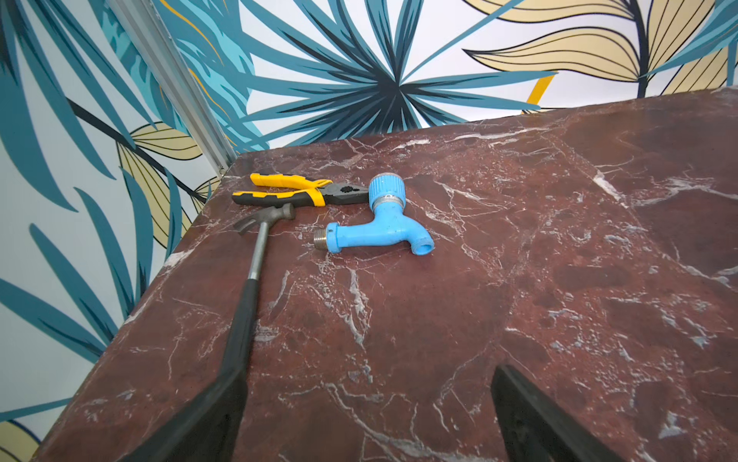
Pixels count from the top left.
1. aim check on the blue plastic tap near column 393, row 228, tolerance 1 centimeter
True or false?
false
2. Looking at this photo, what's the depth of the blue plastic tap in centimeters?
23.3
